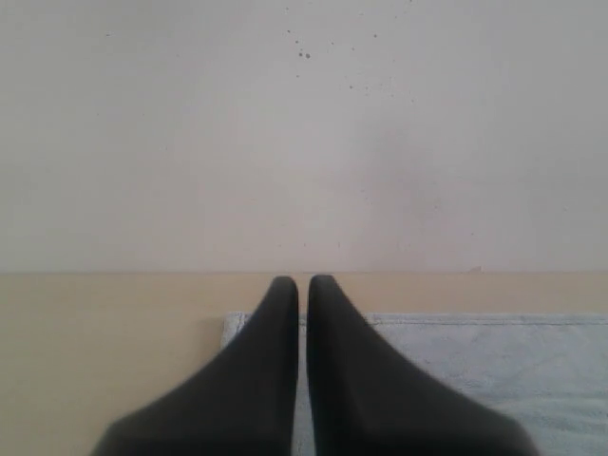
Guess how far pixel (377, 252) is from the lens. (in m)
It's 0.713 m away.
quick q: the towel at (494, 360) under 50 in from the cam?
Yes.
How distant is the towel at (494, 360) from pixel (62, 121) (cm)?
It's about 59.7 cm.
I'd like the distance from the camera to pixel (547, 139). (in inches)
Its depth is about 26.5 in.
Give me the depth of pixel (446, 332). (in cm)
It's 56.2 cm away.
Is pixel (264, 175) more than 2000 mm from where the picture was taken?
No.
